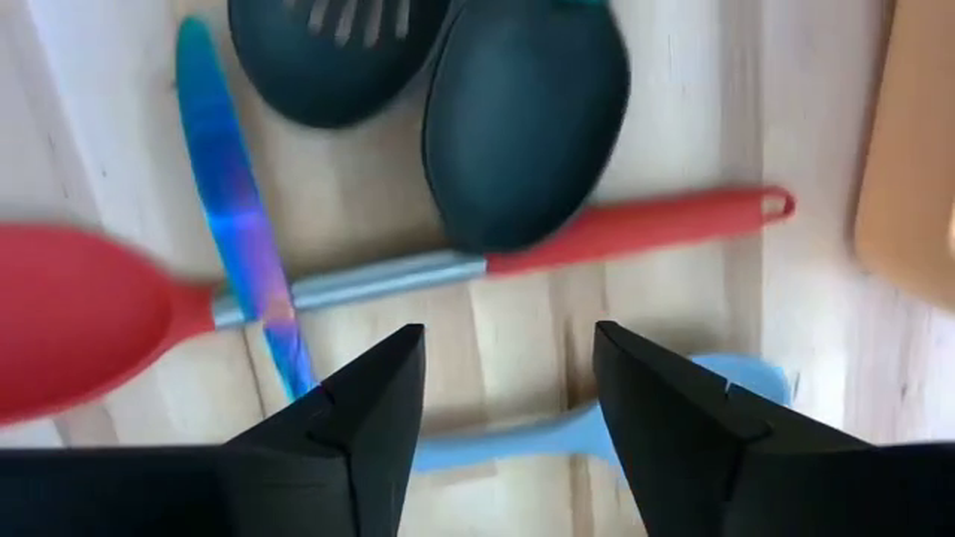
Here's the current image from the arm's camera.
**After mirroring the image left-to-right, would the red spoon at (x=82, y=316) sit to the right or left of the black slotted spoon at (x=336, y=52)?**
right

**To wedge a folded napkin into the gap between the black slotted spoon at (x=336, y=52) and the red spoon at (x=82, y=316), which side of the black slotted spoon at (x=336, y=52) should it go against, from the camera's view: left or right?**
left

